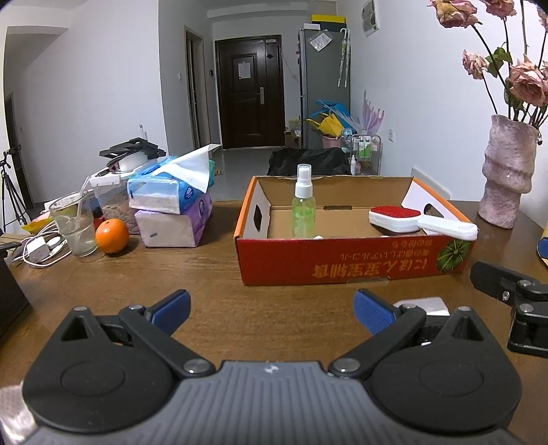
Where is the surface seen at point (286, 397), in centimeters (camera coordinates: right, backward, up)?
(0.3, -4.8, -3.7)

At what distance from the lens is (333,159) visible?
4.829ft

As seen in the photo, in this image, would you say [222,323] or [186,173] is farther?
[186,173]

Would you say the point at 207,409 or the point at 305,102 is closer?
the point at 207,409

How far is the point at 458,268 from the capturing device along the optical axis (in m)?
0.302

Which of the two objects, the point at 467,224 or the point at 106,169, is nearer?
the point at 467,224

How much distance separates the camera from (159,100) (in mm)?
2205

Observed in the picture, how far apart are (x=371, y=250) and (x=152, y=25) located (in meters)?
2.909

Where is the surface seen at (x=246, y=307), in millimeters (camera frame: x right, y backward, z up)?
(-30, -287, -92)

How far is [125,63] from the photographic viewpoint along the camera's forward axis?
196.0 centimetres

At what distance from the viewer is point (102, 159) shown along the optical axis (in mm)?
2462

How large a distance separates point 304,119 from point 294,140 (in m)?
1.257

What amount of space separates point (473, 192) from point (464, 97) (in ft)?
1.362

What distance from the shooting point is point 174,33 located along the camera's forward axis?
86.56 inches

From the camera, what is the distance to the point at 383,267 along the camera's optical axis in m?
0.299

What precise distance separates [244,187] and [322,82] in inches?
58.96

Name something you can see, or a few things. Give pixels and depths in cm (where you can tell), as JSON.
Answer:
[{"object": "open red cardboard box", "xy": [343, 262], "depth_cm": 29.4}, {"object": "green spray bottle", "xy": [304, 205], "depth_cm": 33.4}, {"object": "straw", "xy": [79, 204], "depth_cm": 36.0}, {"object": "red-and-white lint brush", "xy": [411, 219], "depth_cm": 32.9}, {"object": "white case", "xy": [425, 305]}]

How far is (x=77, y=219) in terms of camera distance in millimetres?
363
